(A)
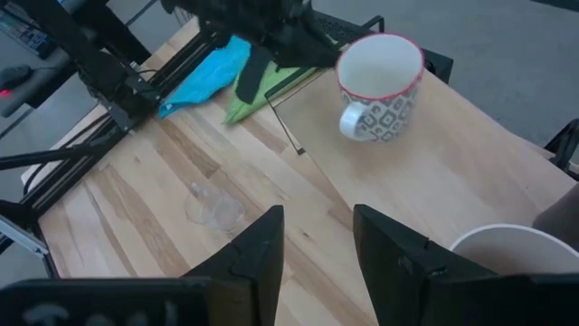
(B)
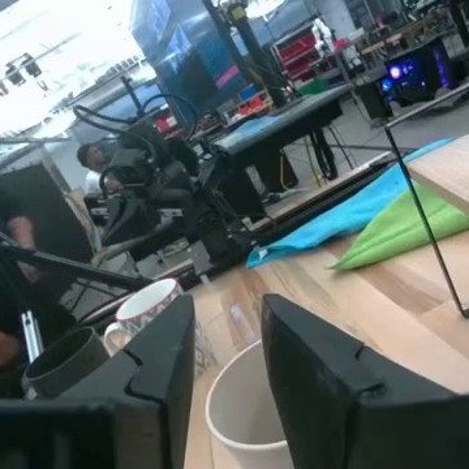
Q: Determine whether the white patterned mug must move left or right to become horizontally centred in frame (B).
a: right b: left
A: a: right
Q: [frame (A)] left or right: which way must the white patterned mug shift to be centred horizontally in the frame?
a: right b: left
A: b: left
